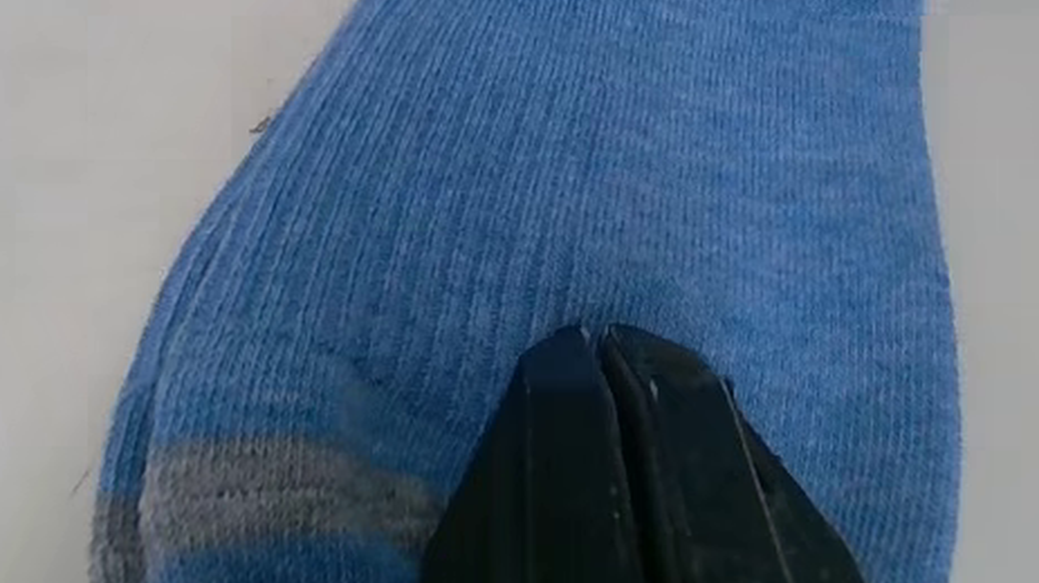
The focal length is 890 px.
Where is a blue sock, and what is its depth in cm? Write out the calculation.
Pixel: (615, 88)
Edge pixels: (202, 227), (948, 298)
Apparent size = √((948 − 202)² + (298 − 227)²) = 749 px
Physical size ≈ 8.5 cm
Depth = focal length × physical size / apparent size = 890 × 8.5 / 749 = 10.1 cm
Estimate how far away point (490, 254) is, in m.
0.096
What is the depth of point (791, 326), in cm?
9.9
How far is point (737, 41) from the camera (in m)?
0.114
